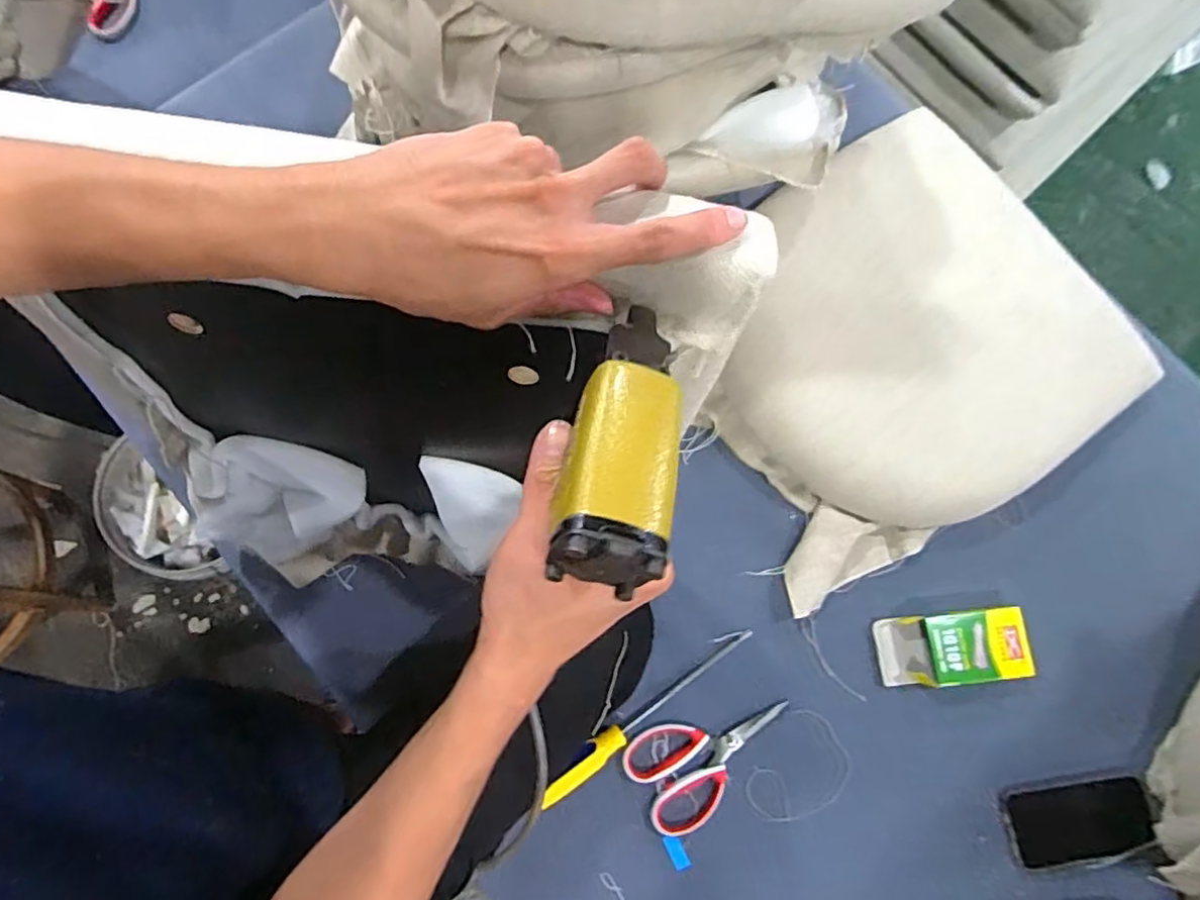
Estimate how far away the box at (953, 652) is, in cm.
70.6
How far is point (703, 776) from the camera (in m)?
0.675
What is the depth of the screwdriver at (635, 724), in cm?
68.1
